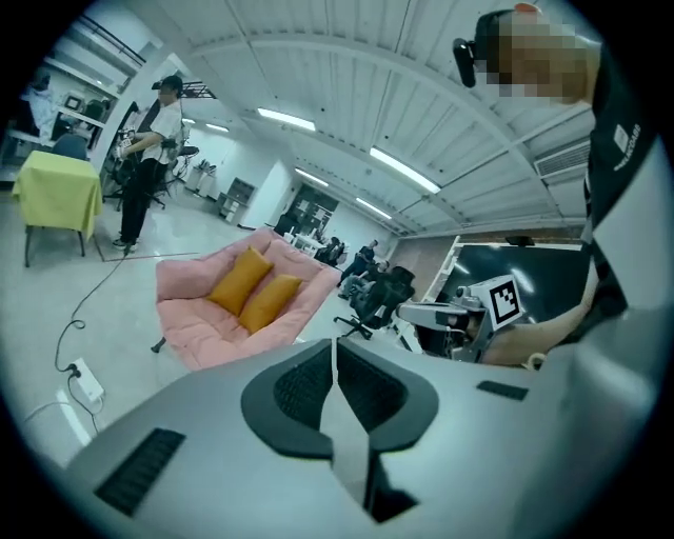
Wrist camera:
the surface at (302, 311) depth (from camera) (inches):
26.1
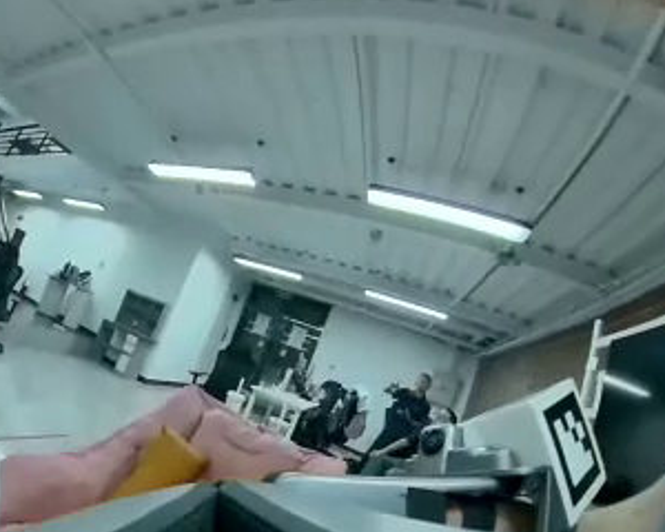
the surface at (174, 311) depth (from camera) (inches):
167.9
